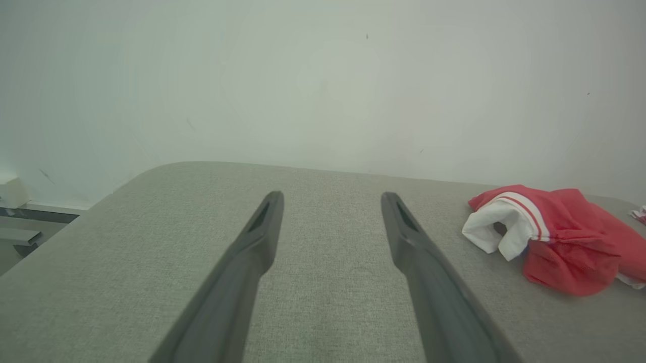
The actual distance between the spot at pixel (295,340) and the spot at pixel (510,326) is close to 8 inches.
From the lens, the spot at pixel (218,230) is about 11 inches away.
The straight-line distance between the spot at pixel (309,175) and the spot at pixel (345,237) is 7 inches.
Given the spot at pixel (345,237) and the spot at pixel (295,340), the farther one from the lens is the spot at pixel (345,237).
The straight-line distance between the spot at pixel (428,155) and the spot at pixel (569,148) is 15 inches.
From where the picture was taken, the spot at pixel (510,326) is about 8 inches away.
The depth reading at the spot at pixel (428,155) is 25 inches.
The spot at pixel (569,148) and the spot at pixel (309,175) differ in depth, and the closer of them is the spot at pixel (309,175).
